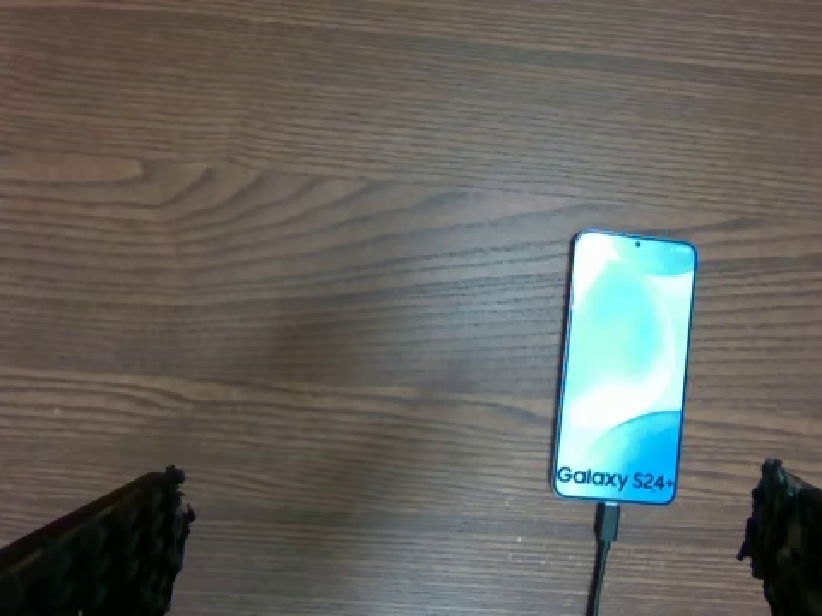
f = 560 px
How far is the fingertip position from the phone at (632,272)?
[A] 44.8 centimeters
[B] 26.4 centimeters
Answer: B
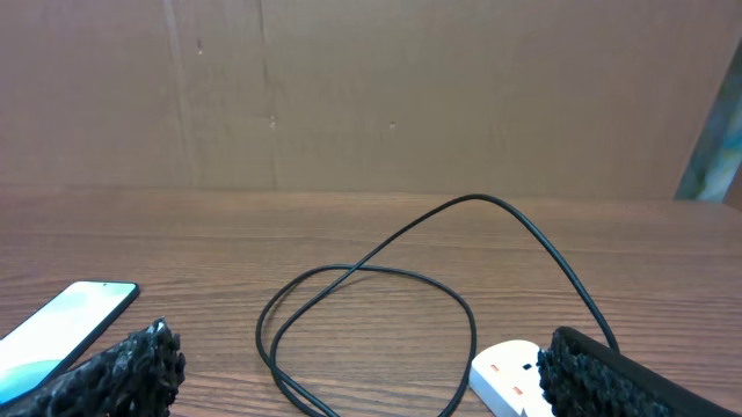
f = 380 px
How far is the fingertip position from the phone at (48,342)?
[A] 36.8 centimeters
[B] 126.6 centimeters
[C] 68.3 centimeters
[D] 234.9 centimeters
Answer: A
